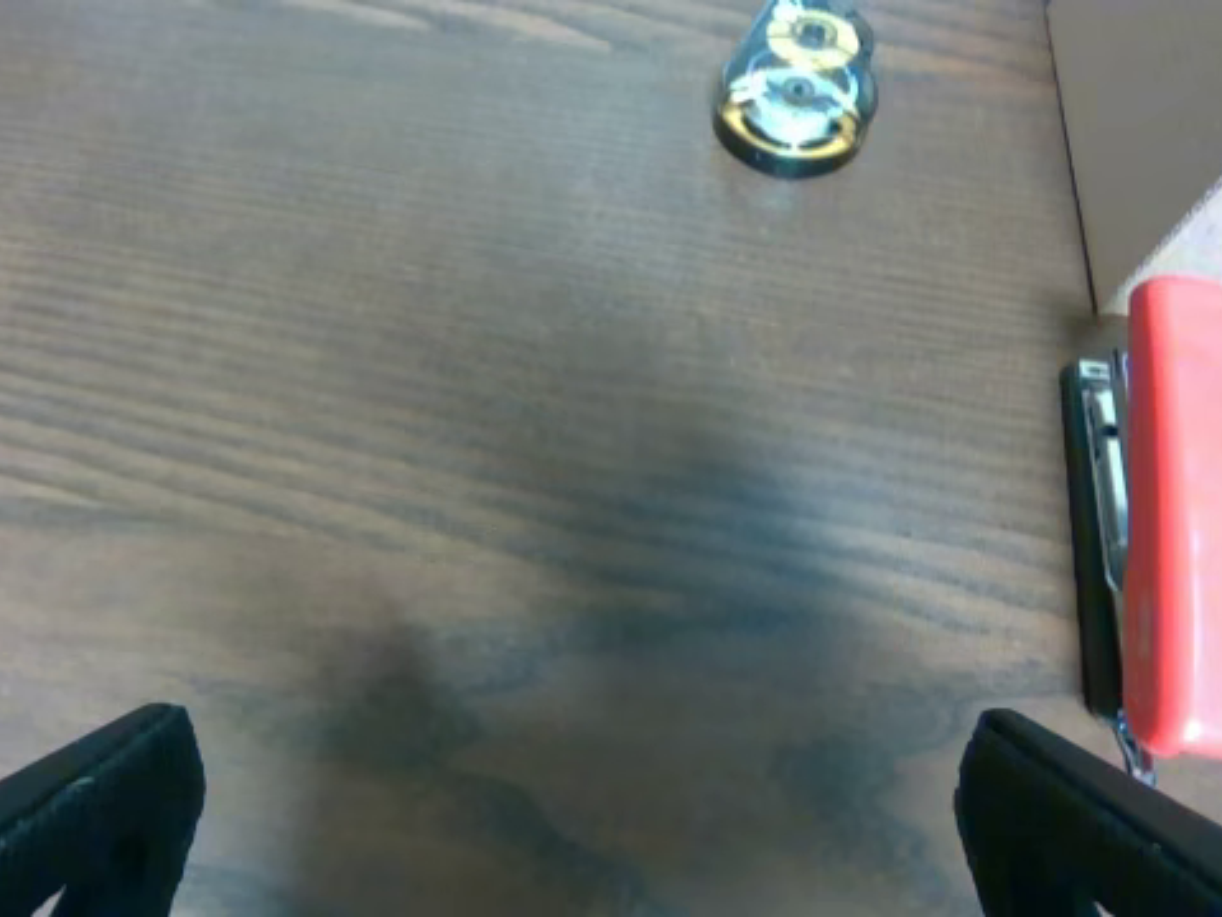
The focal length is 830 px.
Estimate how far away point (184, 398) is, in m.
0.205
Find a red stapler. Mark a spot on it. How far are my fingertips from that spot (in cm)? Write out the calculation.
Where the fingertips would meet: pixel (565, 752), depth ≈ 9.5 cm
Red stapler: pixel (1164, 429), depth ≈ 16.5 cm
Ahead = object depth − fingertip depth = 16.5 − 9.5 = 7.0 cm
Right of the fingertips ≈ 12.0 cm
Down from the fingertips ≈ -4.0 cm
Total distance = √(ahead² + right² + down²) = √(7.0² + 12.0² + (-4.0)²) = 14.5 cm
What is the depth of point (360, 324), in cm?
21.6
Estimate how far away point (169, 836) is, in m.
0.092
